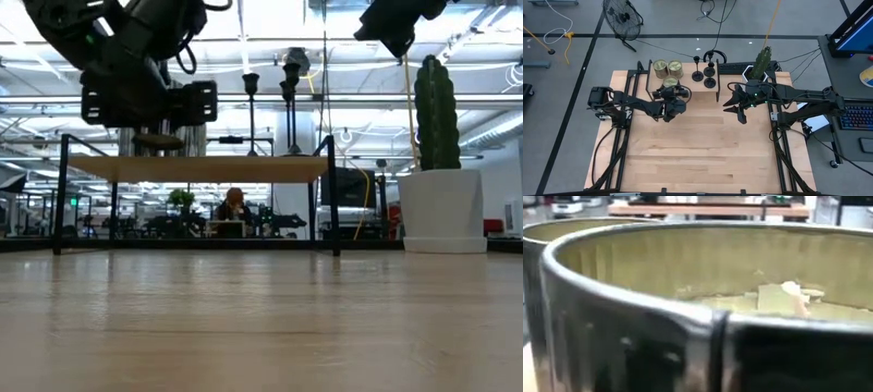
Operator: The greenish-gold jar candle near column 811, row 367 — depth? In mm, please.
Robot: 43 mm
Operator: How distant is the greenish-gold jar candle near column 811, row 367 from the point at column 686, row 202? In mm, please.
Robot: 2304 mm
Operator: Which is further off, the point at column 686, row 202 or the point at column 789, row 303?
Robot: the point at column 686, row 202
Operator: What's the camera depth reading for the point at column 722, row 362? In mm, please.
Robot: 46 mm
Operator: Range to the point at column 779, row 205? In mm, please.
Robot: 2234 mm
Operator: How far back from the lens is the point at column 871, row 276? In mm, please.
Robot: 129 mm
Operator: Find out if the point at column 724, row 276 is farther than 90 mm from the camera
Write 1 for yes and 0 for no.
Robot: 1
